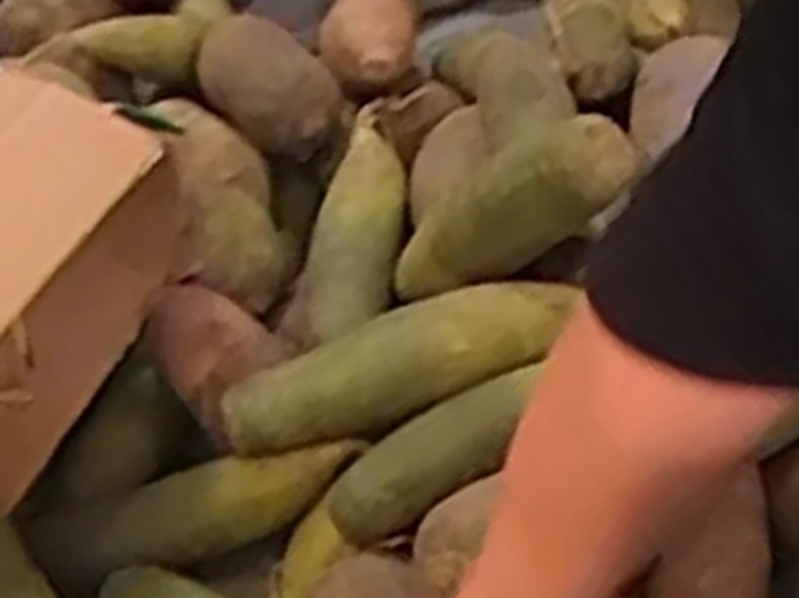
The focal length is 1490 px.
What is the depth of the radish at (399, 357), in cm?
81.6
